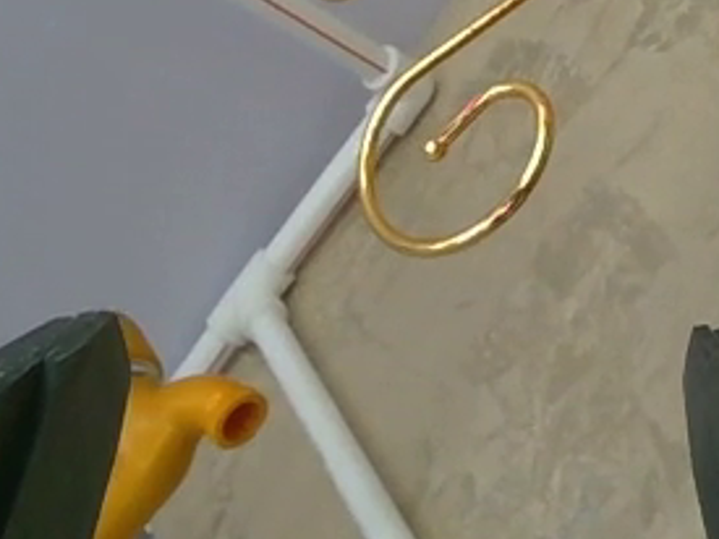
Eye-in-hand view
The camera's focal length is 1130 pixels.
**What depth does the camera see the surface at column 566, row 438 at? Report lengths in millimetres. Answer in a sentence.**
The depth of the surface at column 566, row 438 is 613 millimetres.

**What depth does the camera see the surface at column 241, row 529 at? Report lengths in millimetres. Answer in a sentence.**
The depth of the surface at column 241, row 529 is 781 millimetres.

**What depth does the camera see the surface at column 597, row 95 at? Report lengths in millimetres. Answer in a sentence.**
The depth of the surface at column 597, row 95 is 676 millimetres.

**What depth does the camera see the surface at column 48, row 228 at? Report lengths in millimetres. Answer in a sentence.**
The depth of the surface at column 48, row 228 is 756 millimetres.

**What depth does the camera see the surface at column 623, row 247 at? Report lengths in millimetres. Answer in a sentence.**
The depth of the surface at column 623, row 247 is 624 millimetres.

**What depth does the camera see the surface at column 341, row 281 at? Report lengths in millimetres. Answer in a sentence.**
The depth of the surface at column 341, row 281 is 792 millimetres.

